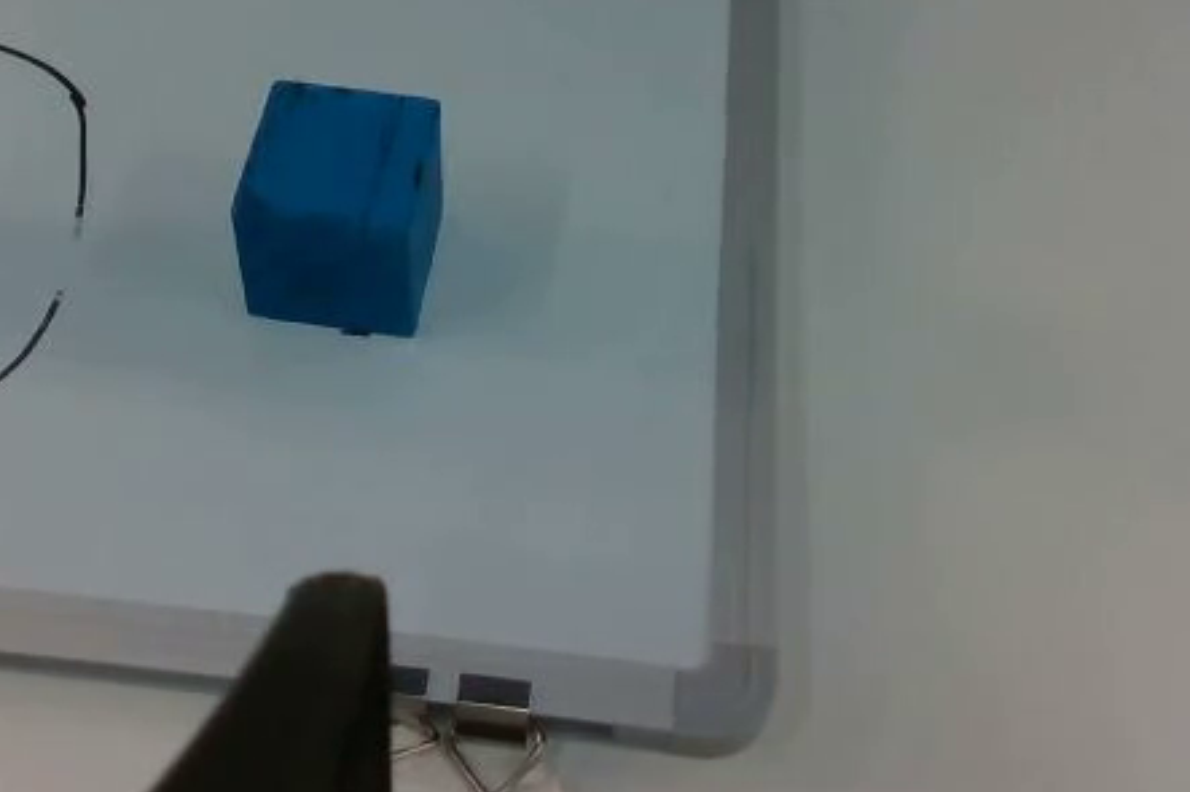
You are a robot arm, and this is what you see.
Could you tell me whether the blue cube at <342, 205> would fit into a gap 10 cm wide? Return a boolean.
true
Depth estimate for the blue cube at <342, 205>, please. Give it in cm. Just the number.
43.2
How far into the scene is the metal clip at <490, 745>, counting from the camera (cm)? Just the number.
39.5
